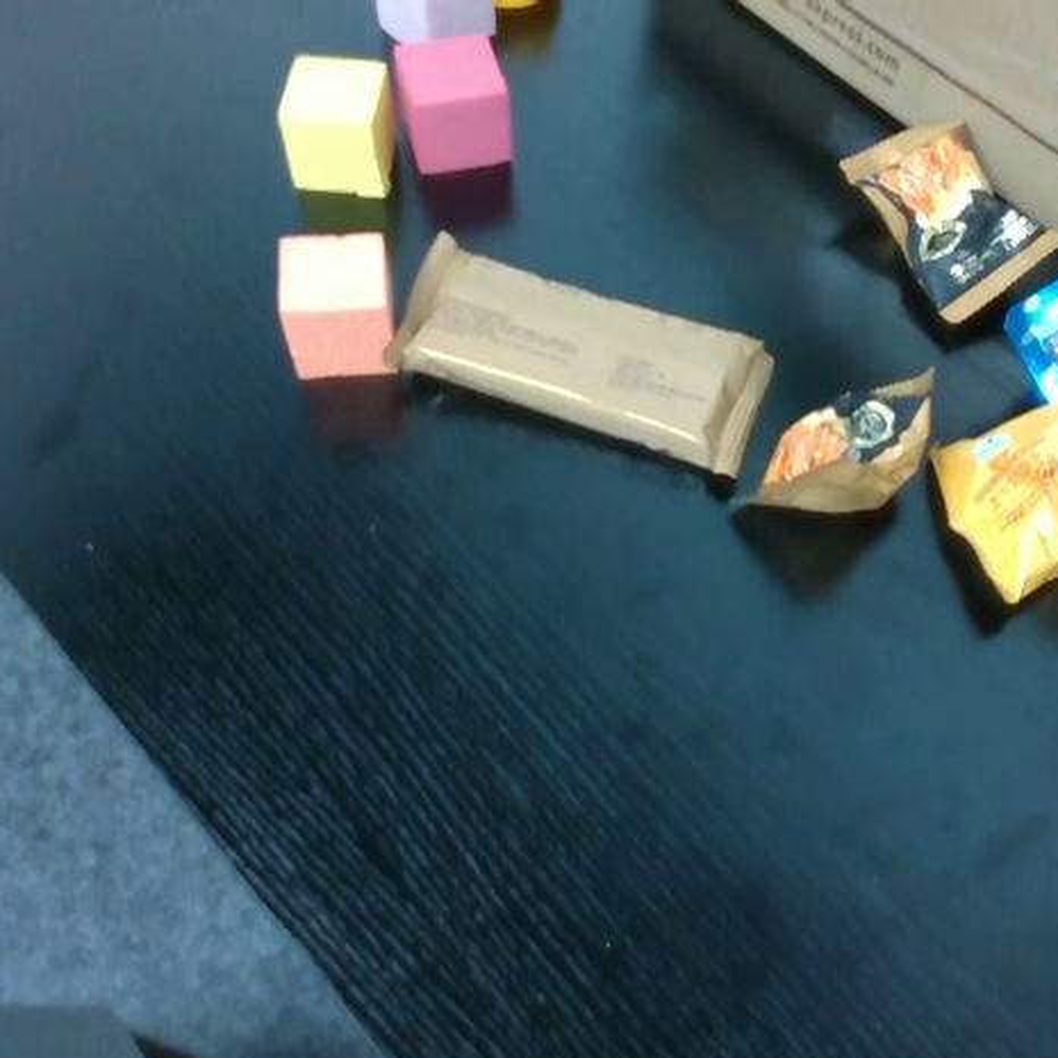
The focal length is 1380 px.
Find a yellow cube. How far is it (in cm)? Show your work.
Location: (340, 117)
Edge pixels: (337, 58), (337, 194)
Span in the image = 194 − 58 = 136 px
Physical span ≈ 5.1 cm
Distance from the camera = focal length × physical span / span in the image = 1380 × 5.1 / 136 = 51.7 cm
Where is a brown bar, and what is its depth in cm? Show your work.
Location: (585, 358)
Edge pixels: (410, 297), (757, 415)
Span in the image = √((757 − 410)² + (415 − 297)²) = 367 px
Physical span ≈ 13.4 cm
Distance from the camera = focal length × physical span / span in the image = 1380 × 13.4 / 367 = 50.4 cm
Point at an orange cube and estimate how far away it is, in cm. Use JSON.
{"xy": [335, 296], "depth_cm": 48.4}
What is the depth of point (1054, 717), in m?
0.457
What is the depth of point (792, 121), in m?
0.592
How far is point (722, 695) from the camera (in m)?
0.451
